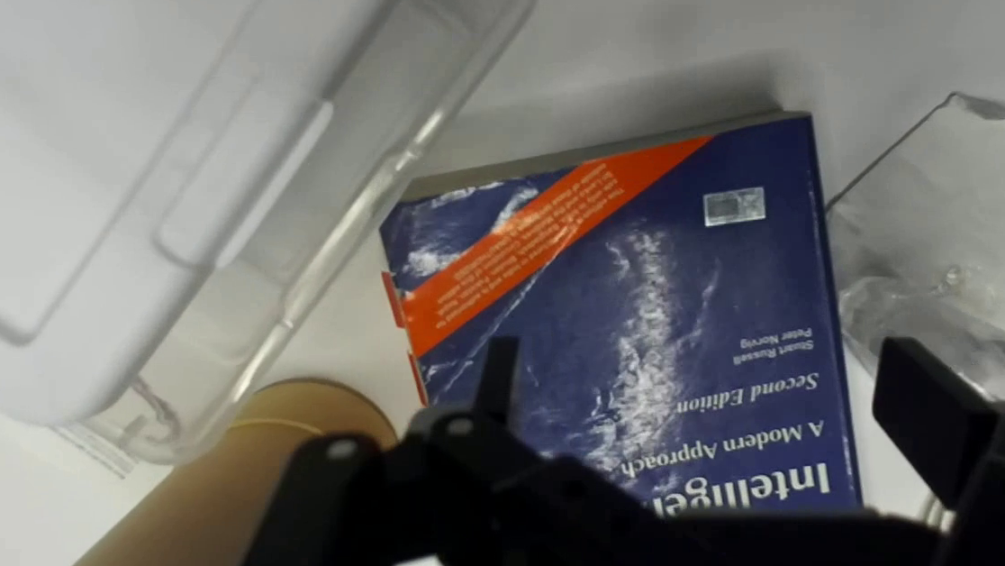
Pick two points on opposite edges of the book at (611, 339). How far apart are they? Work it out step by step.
Actual size: about 18.8 cm
Endpoints: (412, 366), (837, 309)
Size in pixels = sqrt((837 - 412)^2 + (366 - 309)^2) = 429 px
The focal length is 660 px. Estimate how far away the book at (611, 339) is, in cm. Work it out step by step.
Depth = focal length * actual size / size in pixels = 660 * 18.8 / 429 = 28.9 cm
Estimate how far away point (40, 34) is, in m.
0.160
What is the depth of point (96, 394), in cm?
17.9
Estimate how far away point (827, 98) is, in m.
0.306
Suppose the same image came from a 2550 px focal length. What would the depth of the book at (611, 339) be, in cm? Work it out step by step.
Depth = focal length * actual size / size in pixels = 2550 * 18.8 / 429 = 111.7 cm
